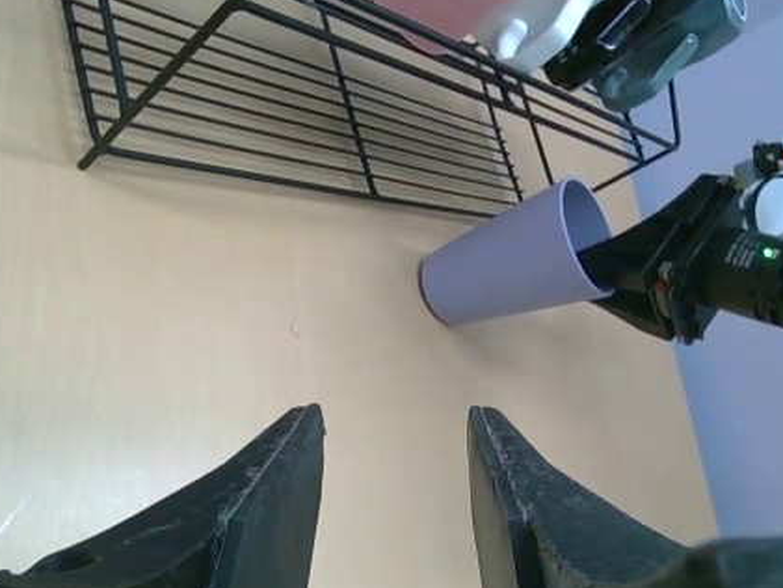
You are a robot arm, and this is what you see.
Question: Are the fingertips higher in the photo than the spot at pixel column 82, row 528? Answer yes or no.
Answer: yes

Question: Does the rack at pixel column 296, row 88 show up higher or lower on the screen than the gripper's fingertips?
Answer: higher

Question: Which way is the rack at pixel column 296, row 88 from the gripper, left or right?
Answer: left

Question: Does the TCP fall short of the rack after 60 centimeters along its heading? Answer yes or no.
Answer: no

